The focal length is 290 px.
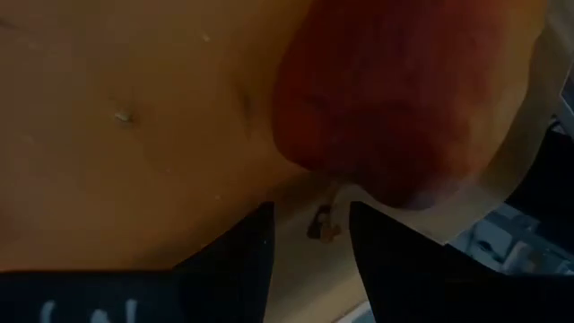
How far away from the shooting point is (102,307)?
1.35 inches

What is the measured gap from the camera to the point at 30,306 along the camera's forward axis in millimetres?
34

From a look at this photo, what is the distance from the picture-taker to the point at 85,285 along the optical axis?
1.32 inches

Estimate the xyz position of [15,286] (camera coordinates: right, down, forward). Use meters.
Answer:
(-0.032, 0.014, 0.033)

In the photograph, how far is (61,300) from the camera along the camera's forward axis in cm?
3.4

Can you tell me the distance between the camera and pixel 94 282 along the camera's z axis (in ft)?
0.110

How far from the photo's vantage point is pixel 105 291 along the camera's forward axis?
3.4 cm

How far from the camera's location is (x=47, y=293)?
0.034m

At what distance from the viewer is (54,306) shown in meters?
0.034

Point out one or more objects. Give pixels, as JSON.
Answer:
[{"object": "red apple", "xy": [394, 98]}]
